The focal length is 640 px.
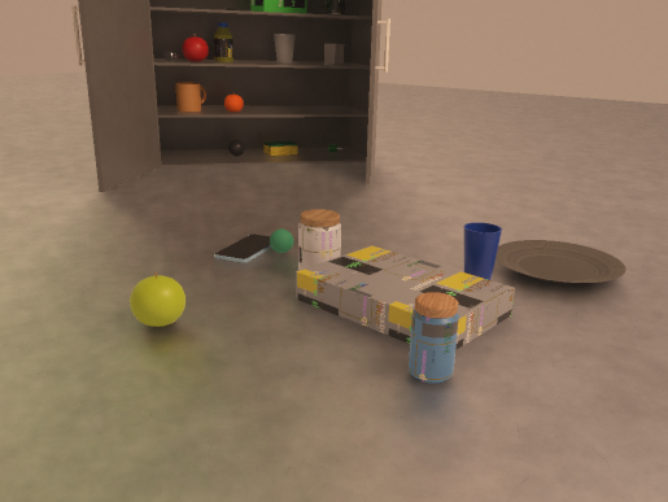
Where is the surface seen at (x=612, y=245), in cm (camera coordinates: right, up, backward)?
(62.7, 1.2, -142.7)

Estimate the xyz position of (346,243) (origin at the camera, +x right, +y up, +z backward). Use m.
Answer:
(0.028, 0.017, -1.400)

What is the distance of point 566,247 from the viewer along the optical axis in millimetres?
1356

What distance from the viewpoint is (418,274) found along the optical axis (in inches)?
42.62

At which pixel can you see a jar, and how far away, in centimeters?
(318, 238), 113.1 centimeters

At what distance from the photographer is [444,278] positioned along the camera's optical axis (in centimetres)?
106.8

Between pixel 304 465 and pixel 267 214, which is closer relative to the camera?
pixel 304 465

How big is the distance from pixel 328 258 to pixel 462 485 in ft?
1.859

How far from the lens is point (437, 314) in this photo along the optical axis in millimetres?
805

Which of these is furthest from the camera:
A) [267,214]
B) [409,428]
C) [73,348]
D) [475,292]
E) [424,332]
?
[267,214]

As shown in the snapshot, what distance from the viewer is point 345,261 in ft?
3.728

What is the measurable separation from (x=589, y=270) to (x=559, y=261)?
67 mm

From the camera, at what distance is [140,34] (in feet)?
6.272

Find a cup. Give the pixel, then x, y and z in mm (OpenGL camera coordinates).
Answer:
(480, 248), at (261, 5, -1137)

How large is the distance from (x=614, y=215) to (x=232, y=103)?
122.6 cm

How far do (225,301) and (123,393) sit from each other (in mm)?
305

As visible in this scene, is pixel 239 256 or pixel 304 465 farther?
pixel 239 256

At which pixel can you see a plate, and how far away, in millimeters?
[559,261], 1306 millimeters

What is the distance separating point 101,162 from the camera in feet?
5.734

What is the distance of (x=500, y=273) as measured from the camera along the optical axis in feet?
4.083
